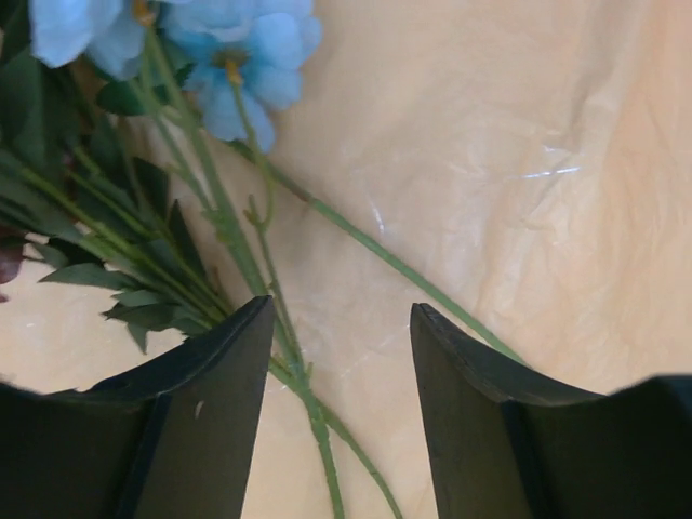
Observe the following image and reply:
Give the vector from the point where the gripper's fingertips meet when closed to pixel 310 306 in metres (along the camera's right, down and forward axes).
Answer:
(-0.016, 0.006, 0.064)

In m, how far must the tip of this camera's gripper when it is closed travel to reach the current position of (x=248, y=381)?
0.045

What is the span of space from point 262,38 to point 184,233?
0.085m

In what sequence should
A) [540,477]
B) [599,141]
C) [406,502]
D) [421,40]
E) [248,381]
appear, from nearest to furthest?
1. [540,477]
2. [248,381]
3. [421,40]
4. [599,141]
5. [406,502]

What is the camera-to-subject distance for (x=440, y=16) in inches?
7.35

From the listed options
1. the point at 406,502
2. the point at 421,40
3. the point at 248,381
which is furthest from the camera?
the point at 406,502

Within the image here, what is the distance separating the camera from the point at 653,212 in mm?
240

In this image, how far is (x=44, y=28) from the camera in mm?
108

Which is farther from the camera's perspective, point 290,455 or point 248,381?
point 290,455

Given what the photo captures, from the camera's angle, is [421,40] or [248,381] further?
[421,40]

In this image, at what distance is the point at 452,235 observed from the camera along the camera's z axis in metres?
0.218

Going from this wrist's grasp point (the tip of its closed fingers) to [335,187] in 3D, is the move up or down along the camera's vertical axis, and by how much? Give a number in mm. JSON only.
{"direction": "up", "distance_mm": 51}

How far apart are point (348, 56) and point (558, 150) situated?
0.117m

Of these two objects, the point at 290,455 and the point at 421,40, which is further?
the point at 290,455

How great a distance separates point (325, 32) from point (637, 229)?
203 mm

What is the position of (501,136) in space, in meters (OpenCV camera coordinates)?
(0.076, -0.060, 0.208)

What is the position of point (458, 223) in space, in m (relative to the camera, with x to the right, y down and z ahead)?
(0.057, -0.018, 0.216)

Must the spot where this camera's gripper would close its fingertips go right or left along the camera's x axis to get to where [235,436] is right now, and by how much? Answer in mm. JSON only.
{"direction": "left", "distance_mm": 25}

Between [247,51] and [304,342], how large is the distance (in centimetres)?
13.6

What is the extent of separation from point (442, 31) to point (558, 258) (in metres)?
0.135

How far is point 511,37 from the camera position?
0.195 meters

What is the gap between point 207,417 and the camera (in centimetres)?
8.2

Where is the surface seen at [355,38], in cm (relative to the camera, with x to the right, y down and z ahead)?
(0.3, -9.5, 18.2)

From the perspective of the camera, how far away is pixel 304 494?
0.247m

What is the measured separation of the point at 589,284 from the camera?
0.806 feet

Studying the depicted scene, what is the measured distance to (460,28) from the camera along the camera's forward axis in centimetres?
19.0

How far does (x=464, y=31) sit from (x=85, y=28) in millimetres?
153
